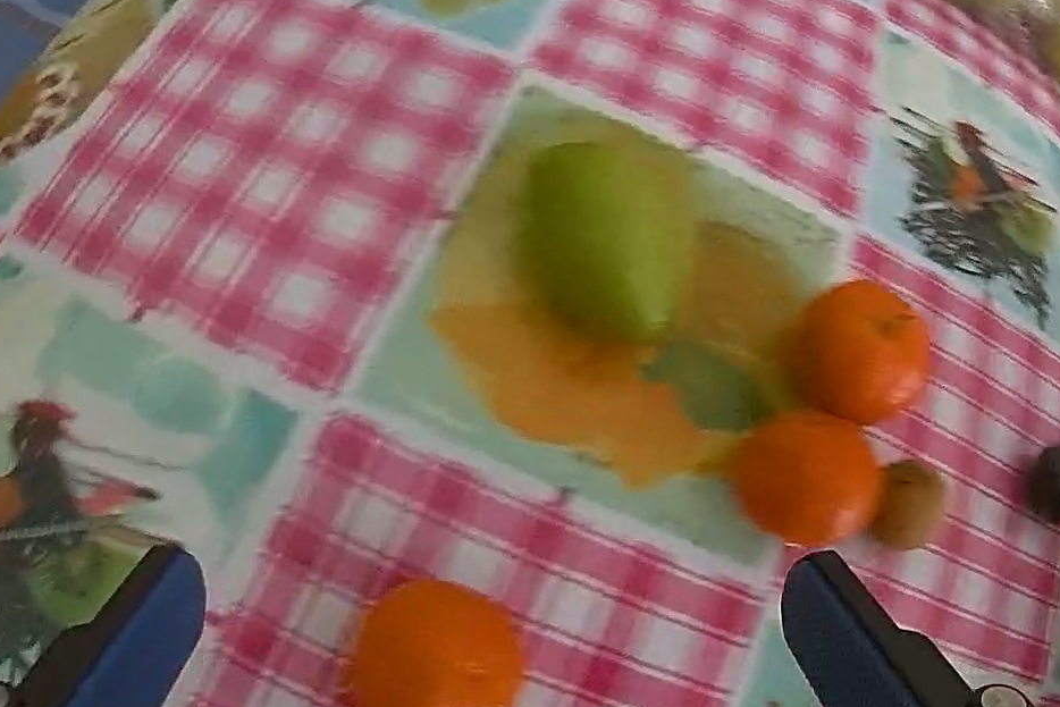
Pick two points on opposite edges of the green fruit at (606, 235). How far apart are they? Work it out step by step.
Actual size ≈ 4.9 cm
Endpoints: (598, 337), (615, 142)
Size in pixels = √((615 - 598)² + (337 - 142)²) = 196 px
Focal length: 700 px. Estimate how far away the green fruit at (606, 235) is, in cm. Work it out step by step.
Distance = focal length × actual size / size in pixels = 700 × 4.9 / 196 = 17.5 cm
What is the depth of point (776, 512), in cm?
14.9
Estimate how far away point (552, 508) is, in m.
0.168
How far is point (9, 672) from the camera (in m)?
0.135
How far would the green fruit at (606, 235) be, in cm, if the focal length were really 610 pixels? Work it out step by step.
Distance = focal length × actual size / size in pixels = 610 × 4.9 / 196 = 15.2 cm
